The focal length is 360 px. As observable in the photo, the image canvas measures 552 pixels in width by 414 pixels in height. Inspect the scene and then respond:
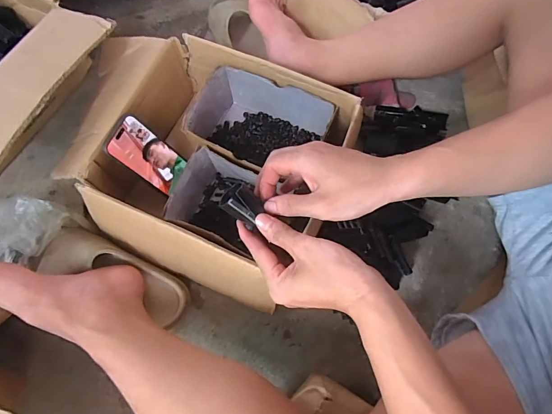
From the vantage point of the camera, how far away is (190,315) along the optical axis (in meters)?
0.561

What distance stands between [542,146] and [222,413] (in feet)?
1.281

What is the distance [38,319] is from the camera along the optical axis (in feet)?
1.467

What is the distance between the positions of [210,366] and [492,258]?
1.541ft

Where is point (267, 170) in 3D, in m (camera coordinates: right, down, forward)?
(-0.009, -0.038, 0.375)

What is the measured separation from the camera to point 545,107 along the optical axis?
0.332 metres

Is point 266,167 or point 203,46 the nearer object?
point 266,167

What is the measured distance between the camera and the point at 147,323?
469 mm

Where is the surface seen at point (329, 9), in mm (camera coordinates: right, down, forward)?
(97, -359, 641)

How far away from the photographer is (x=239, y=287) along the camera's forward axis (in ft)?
1.648

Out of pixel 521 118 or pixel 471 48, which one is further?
pixel 471 48

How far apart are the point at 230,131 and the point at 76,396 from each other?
465 millimetres

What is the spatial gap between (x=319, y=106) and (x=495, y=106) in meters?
0.308

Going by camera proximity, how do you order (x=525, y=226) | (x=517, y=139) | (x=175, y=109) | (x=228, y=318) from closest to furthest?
1. (x=517, y=139)
2. (x=525, y=226)
3. (x=228, y=318)
4. (x=175, y=109)

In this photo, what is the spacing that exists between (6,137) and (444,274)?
0.670 metres

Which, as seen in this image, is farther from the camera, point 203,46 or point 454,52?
point 203,46

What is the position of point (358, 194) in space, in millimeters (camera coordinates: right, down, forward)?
(77, -12, 331)

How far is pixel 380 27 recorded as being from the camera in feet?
1.773

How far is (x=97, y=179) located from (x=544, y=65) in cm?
60.2

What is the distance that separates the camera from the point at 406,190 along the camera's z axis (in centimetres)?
33.6

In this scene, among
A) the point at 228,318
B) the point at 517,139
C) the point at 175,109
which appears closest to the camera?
the point at 517,139

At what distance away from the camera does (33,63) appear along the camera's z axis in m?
0.534

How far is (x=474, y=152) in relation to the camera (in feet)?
1.088
